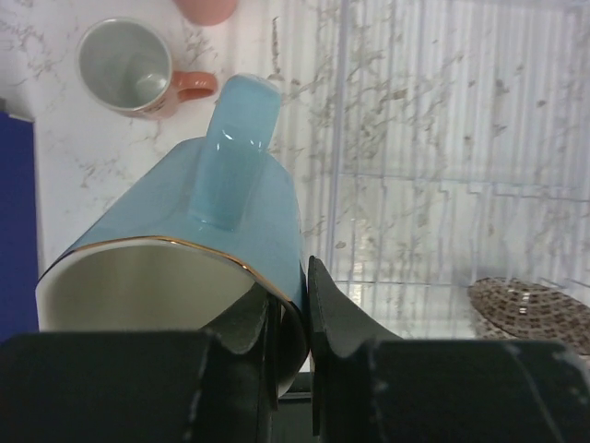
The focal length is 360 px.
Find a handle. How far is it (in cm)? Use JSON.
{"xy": [195, 85], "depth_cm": 29.0}
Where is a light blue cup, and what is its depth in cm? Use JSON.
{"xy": [206, 228], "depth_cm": 10.6}
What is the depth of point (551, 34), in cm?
39.1
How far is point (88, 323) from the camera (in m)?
0.122
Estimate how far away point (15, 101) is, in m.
0.337
